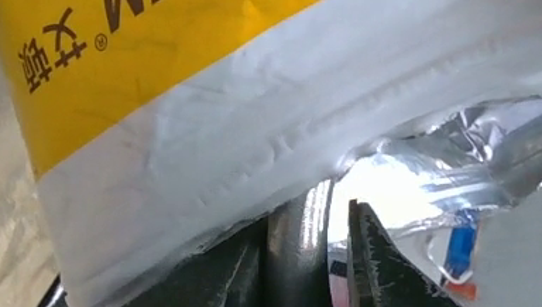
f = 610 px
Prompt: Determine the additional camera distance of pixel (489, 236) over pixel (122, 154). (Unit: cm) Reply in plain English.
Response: Close to 316.9 cm.

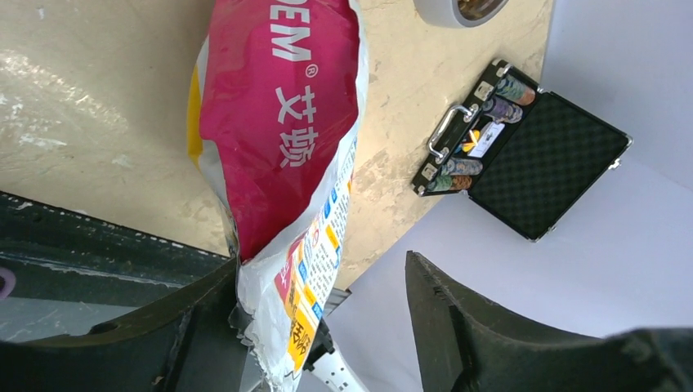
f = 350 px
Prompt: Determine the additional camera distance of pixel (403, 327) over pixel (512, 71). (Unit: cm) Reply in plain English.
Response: Close to 26.3 cm.

